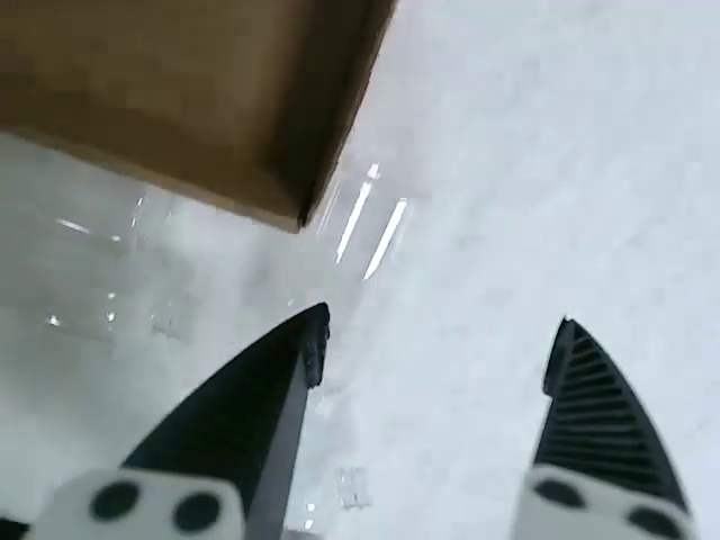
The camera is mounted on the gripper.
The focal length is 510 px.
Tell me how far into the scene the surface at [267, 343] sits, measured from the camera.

12.0 cm

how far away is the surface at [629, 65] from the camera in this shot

18.3 cm

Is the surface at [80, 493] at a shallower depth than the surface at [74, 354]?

yep

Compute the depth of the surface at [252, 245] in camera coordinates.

21.3 cm

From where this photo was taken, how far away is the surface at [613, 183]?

19.9 cm

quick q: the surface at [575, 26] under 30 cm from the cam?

yep

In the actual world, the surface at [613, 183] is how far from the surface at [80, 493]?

19.9 cm

